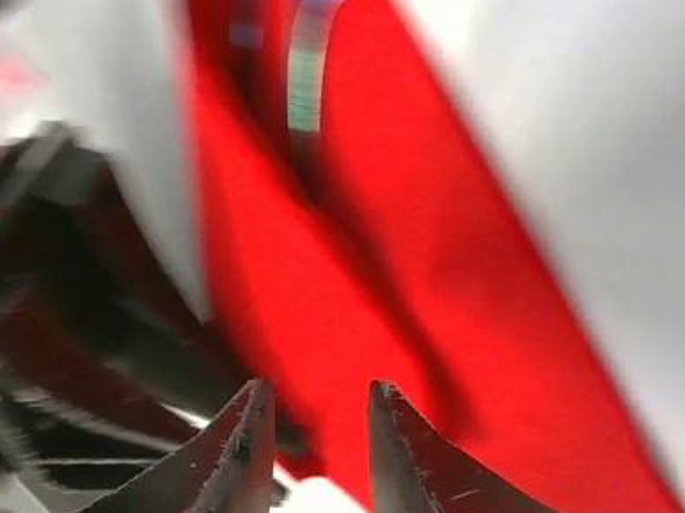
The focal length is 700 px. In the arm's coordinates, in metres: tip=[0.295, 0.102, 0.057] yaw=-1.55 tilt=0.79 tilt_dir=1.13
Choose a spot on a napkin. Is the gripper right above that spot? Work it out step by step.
Napkin: pixel (460, 327)
Going straight down, the gripper lands at: (445, 304)
Offset right in the picture: about 0.006 m
Offset up in the picture: about -0.005 m
Picture right, in the arm's axes = (cos(yaw), sin(yaw)) = (cos(-1.55), sin(-1.55)) = (0.021, -1.000)
Picture up, in the arm's axes = (-sin(yaw), cos(yaw)) = (1.000, 0.021)
Move = offset right * picture right + offset up * picture up = 0.006 * (0.021, -1.000) + (-0.005) * (1.000, 0.021) = (-0.005, -0.006) m
Goal = tip + move = (0.295, 0.102) + (-0.005, -0.006) = (0.290, 0.096) m
Distance to move = sqrt((-0.005)^2 + (-0.006)^2) = 0.008 m
Lined up (within 0.02 m)? 0.008 < 0.02, so yes
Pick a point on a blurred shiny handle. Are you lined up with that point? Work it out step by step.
Blurred shiny handle: pixel (309, 70)
Going straight down, the gripper lands at: (445, 304)
Offset right in the picture: about -0.042 m
Offset up in the picture: about 0.053 m
Picture right, in the arm's axes = (cos(yaw), sin(yaw)) = (cos(-1.55), sin(-1.55)) = (0.021, -1.000)
Picture up, in the arm's axes = (-sin(yaw), cos(yaw)) = (1.000, 0.021)
Move = offset right * picture right + offset up * picture up = -0.042 * (0.021, -1.000) + 0.053 * (1.000, 0.021) = (0.052, 0.043) m
Goal = tip + move = (0.295, 0.102) + (0.052, 0.043) = (0.347, 0.145) m
Distance to move = sqrt(0.052^2 + 0.043^2) = 0.067 m
Lined up (within 0.02 m)? 0.067 >= 0.02, so no
